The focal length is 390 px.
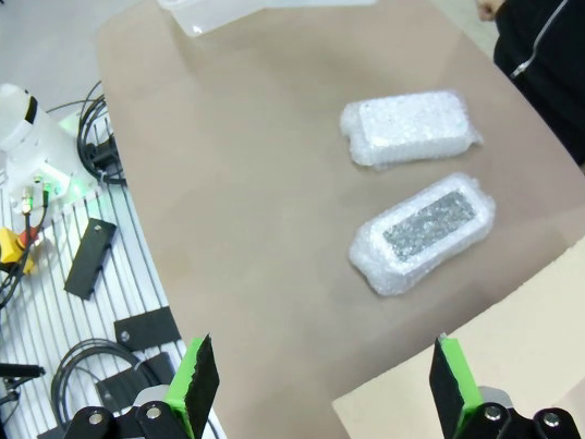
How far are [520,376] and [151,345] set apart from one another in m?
0.531

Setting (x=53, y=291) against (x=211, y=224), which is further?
(x=53, y=291)

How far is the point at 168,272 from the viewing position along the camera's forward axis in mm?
495

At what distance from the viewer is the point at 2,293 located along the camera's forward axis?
26.43 inches

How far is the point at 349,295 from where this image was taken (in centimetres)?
45.5

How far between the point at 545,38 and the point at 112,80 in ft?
2.406

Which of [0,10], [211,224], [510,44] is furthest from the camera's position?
[0,10]

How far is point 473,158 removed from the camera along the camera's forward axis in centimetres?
49.6

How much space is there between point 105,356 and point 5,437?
341mm

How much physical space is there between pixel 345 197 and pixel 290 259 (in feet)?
0.348

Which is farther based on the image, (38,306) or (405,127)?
(38,306)

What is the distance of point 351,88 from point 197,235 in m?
0.305

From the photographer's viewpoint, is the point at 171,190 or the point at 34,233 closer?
the point at 171,190

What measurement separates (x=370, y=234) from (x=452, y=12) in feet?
6.069

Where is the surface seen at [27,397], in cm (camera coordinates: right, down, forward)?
(-52.3, 34.2, 59.7)

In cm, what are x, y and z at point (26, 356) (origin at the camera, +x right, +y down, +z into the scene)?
(-52.9, 26.6, 62.5)

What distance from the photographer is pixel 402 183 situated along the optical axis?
0.497m

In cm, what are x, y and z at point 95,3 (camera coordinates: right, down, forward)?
(-135.5, -148.8, 219.7)

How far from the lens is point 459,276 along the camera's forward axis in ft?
1.458

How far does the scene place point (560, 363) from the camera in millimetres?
292

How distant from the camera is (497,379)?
0.966 feet

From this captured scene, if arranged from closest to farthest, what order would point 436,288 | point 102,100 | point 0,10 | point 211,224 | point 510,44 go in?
point 436,288
point 211,224
point 510,44
point 102,100
point 0,10

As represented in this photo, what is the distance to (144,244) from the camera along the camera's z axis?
0.675m
